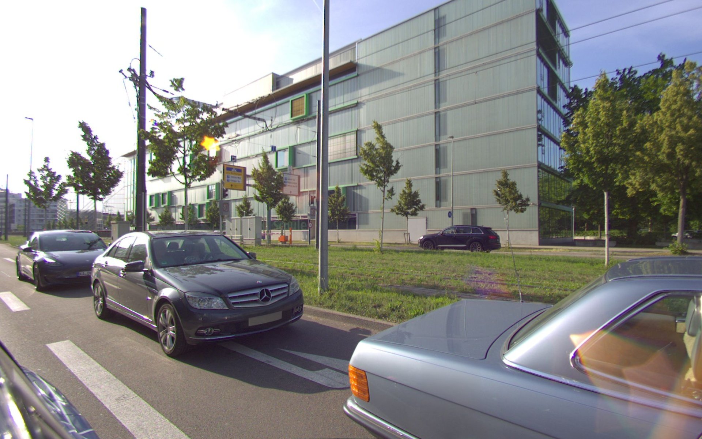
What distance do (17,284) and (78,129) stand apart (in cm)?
1115

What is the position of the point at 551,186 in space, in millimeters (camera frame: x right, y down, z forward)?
(21422, -3237, 38025)

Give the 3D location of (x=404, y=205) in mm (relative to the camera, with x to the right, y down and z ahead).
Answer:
(5819, -1246, 35871)

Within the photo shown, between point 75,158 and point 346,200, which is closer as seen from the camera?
point 75,158

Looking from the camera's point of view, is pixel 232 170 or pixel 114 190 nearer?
pixel 114 190

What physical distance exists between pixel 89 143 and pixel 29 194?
39.3ft

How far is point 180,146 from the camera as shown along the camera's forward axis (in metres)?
11.9

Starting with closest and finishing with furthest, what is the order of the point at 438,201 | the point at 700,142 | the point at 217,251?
the point at 217,251, the point at 700,142, the point at 438,201

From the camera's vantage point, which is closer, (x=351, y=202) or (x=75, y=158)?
(x=75, y=158)

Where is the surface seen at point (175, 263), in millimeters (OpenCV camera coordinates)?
(-2764, 717, 5931)

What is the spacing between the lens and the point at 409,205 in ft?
121

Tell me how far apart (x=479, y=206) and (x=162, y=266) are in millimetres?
36596

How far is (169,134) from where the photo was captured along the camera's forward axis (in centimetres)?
1151

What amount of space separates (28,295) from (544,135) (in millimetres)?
40606

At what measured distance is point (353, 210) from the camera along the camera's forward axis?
48.9 meters

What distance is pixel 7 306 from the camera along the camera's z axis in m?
7.11

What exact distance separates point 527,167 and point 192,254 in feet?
115

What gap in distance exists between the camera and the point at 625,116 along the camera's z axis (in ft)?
37.5

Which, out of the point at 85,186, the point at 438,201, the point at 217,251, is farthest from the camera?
the point at 438,201

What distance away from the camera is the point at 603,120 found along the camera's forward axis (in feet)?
41.1

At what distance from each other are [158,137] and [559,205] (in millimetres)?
37540

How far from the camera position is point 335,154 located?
51154 mm

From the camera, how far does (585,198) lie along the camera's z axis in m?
35.5
